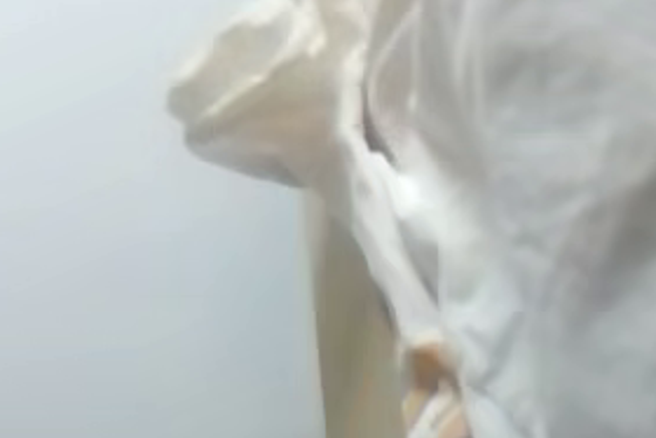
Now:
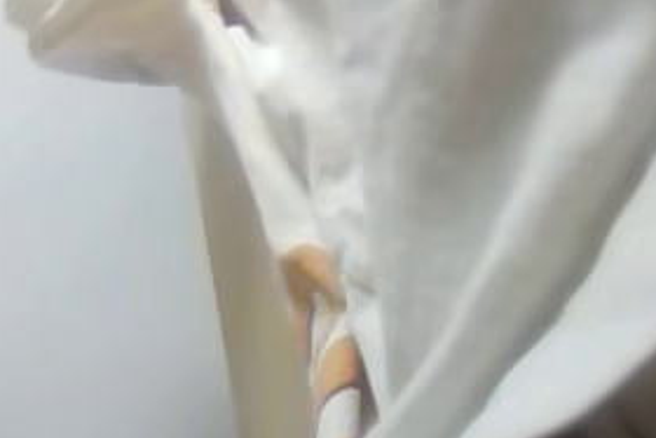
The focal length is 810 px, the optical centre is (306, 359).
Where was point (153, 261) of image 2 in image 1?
[254, 332]
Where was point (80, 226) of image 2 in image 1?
[192, 292]
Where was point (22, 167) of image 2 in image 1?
[143, 230]
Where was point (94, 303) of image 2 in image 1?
[199, 363]
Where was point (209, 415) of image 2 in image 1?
out of view
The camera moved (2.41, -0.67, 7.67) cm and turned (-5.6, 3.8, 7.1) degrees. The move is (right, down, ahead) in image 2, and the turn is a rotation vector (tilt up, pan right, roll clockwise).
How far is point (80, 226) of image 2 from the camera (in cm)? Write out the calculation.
In image 1: (192, 292)
Lens distortion: too large to triangulate
Estimated depth ≈ 68.1 cm
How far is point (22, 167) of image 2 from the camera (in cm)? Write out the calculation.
In image 1: (143, 230)
Lens distortion: too large to triangulate
Estimated depth ≈ 69.8 cm
